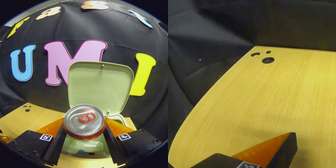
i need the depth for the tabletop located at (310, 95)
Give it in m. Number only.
0.392

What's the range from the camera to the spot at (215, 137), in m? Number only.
0.353

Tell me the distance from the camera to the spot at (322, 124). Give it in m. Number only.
0.303

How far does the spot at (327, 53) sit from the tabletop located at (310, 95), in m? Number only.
0.300

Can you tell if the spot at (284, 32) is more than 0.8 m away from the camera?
No.

